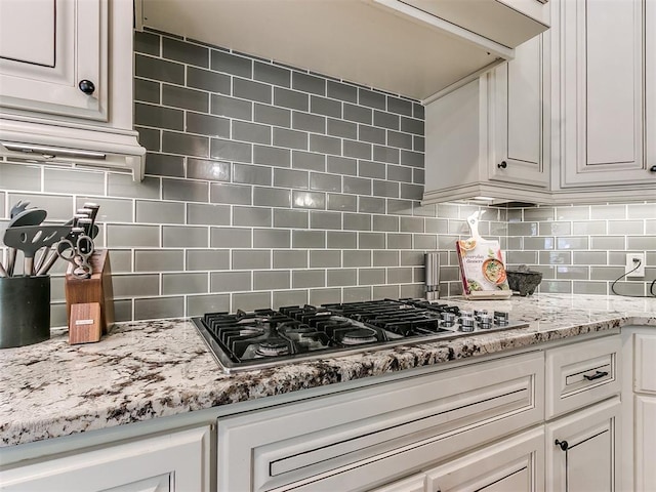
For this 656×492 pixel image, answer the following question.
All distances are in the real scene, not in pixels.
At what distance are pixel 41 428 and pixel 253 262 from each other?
811 mm

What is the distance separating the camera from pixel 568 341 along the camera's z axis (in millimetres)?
1074

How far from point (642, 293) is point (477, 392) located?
4.56ft

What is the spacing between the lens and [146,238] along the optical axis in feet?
3.57

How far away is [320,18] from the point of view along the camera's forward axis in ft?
3.54

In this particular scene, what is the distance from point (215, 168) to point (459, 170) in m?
0.98

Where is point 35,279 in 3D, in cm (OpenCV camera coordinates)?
(-66, 7, 79)

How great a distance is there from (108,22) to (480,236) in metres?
1.68

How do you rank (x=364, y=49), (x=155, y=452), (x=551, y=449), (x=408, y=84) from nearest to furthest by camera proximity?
(x=155, y=452) < (x=551, y=449) < (x=364, y=49) < (x=408, y=84)

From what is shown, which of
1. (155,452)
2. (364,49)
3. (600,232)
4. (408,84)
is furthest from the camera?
(600,232)

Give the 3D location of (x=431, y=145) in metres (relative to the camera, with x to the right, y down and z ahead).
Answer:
(0.48, -0.47, 1.63)

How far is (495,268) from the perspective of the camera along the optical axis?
5.42 ft

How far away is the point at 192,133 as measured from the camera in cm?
116

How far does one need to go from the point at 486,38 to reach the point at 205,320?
131 centimetres

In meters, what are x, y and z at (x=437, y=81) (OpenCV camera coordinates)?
(0.46, -0.69, 1.47)

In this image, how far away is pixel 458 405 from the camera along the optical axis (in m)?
0.85

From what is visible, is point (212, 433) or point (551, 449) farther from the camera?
point (551, 449)

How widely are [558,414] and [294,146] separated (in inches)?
48.1

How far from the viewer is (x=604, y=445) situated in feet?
3.82

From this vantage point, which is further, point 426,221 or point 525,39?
point 426,221

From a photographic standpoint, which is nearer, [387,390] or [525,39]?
[387,390]

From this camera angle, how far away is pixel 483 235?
189 centimetres

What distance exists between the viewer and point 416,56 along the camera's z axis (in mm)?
1292
